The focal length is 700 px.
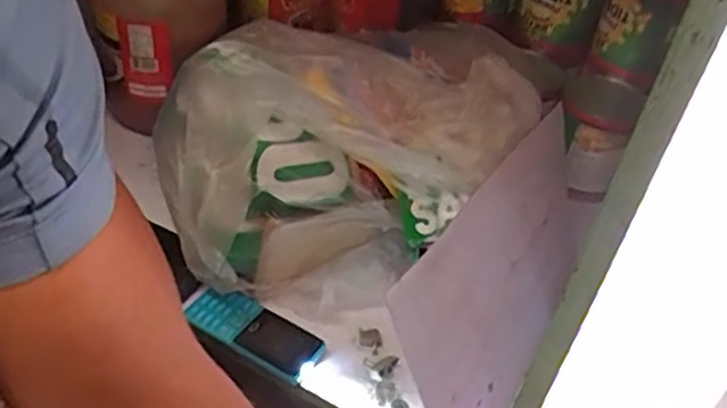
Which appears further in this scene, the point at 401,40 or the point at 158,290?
the point at 401,40

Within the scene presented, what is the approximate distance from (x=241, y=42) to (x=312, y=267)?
215 mm

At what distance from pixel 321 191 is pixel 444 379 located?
198mm

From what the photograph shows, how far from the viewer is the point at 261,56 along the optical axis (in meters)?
0.610

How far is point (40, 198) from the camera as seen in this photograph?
245 millimetres

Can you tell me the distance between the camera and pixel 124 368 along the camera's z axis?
0.941 ft

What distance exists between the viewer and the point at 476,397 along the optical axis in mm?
544

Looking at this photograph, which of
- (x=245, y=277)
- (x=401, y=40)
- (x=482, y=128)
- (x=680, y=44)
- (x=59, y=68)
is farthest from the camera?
(x=401, y=40)

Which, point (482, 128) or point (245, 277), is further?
point (245, 277)

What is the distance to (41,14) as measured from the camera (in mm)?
238

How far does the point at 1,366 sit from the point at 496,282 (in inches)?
15.70

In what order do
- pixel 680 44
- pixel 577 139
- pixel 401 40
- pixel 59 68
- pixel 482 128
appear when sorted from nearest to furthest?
pixel 59 68 < pixel 680 44 < pixel 482 128 < pixel 401 40 < pixel 577 139

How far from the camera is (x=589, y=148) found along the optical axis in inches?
31.23

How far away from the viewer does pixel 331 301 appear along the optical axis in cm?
64.1

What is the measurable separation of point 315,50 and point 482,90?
15.1 centimetres

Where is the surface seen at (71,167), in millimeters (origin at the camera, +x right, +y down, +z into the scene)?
(-106, -13, 254)

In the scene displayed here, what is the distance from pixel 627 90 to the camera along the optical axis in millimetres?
819

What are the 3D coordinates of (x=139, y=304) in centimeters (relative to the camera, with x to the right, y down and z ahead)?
(-9.3, 4.2, 29.2)

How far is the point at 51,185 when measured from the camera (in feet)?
0.813

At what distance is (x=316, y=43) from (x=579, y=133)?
1.106 ft

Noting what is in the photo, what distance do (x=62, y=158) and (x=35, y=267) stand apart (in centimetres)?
4.0

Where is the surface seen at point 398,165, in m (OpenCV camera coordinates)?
(0.028, -0.031, 0.562)

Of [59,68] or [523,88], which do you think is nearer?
[59,68]
